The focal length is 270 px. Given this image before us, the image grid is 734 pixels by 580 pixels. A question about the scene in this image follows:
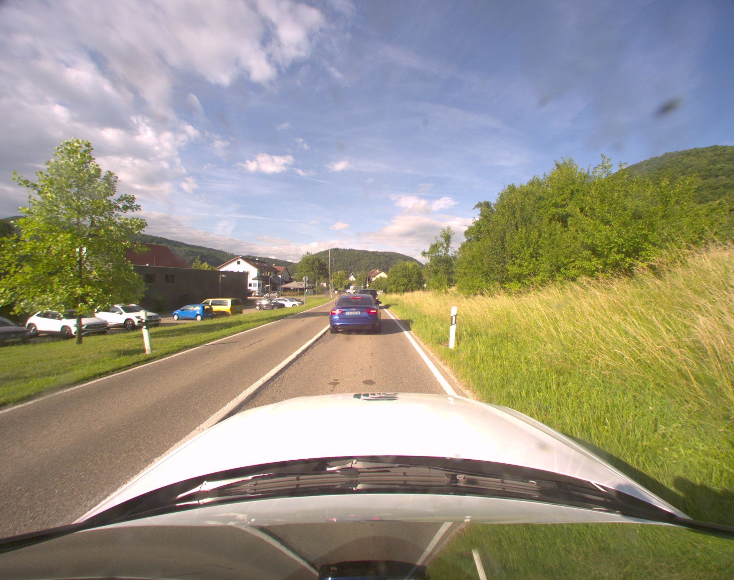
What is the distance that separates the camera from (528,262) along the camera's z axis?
1190 centimetres

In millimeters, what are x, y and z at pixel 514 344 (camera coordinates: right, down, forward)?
(3220, 1249, 6196)

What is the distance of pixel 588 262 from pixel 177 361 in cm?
1127

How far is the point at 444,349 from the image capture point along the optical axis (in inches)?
253

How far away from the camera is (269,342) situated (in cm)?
812

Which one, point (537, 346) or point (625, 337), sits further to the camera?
point (537, 346)

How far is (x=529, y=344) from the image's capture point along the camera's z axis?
6.03m

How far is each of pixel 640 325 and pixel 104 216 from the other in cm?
1636

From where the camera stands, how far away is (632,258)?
753cm

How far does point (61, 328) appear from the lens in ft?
52.5

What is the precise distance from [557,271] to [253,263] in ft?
251

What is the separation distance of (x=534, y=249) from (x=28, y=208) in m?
20.4

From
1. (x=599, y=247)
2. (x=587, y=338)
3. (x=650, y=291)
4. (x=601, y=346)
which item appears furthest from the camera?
(x=599, y=247)

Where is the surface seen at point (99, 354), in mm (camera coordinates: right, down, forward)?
(-7963, 1895, 8033)

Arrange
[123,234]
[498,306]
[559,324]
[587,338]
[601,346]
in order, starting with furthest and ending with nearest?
[123,234] > [498,306] > [559,324] > [587,338] > [601,346]

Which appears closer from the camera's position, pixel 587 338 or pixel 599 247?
pixel 587 338

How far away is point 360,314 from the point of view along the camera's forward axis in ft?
29.5

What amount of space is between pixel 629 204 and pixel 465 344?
5939 millimetres

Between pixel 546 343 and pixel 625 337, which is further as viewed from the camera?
pixel 546 343

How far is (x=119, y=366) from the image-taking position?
220 inches

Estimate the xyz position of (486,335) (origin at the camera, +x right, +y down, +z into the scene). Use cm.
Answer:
(296, 121, 714)

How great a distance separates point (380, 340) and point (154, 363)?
17.8 ft

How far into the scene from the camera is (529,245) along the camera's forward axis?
12099 mm
